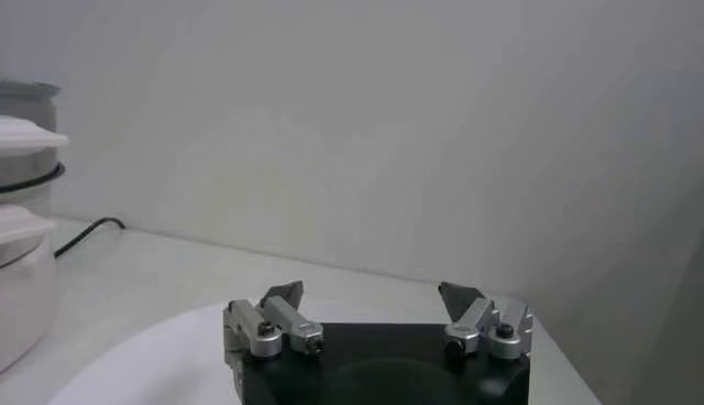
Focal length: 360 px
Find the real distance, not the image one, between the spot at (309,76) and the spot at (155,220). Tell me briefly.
Roughly 350 mm.
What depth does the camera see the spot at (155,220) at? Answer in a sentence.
It's roughly 598 mm from the lens.
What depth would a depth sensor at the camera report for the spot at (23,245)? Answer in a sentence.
That's 279 mm.
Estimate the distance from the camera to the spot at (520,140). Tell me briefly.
513 mm.
